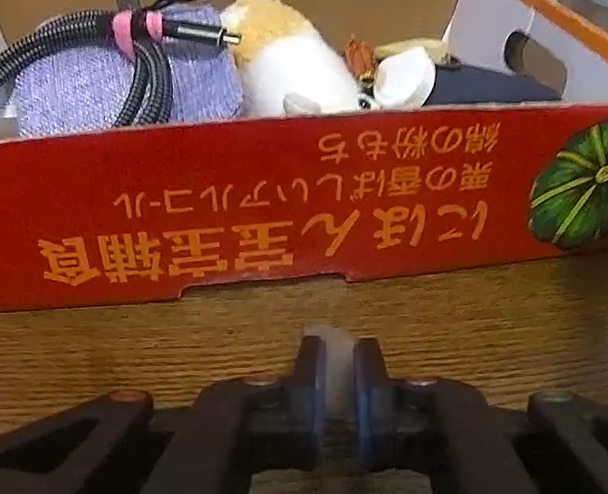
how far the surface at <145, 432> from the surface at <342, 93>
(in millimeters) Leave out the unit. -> 173
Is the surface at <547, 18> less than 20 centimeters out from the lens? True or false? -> False
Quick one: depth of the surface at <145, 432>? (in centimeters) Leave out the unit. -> 9.2
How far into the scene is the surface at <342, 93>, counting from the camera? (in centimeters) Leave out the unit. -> 23.5
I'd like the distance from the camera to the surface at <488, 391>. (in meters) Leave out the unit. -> 0.181
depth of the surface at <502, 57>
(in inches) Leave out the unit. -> 12.9
